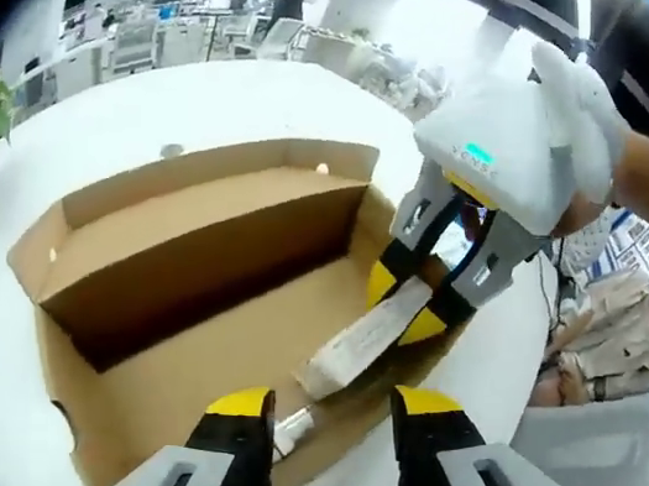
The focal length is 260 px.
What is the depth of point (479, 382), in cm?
26.3
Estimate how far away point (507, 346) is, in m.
0.311
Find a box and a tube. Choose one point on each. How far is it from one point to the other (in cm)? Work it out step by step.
Box: pixel (178, 266), depth: about 15.9 cm
Tube: pixel (356, 341), depth: about 16.0 cm
Difference in the image plane: about 13.2 cm
Depth difference = 16.0 - 15.9 = 0.1 cm
Total distance = sqrt(difference in the image plane^2 + depth difference^2) = sqrt(13.2^2 + 0.1^2) = 13.2 cm
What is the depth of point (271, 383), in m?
0.193
